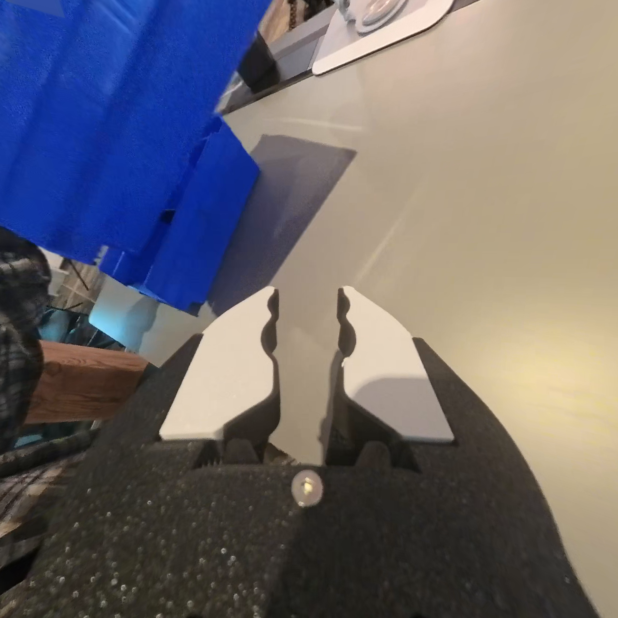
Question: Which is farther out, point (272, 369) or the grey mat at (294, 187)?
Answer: Looks like the grey mat at (294, 187).

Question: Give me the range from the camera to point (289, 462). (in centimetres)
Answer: The depth is 29.7 centimetres.

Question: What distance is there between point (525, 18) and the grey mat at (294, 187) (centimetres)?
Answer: 30.7 centimetres or so.

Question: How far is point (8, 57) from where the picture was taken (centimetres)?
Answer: It's roughly 13.5 centimetres from the lens.

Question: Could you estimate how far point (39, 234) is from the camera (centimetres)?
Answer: It's roughly 17.2 centimetres from the lens.

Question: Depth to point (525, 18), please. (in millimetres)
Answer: Somewhere near 276 millimetres.

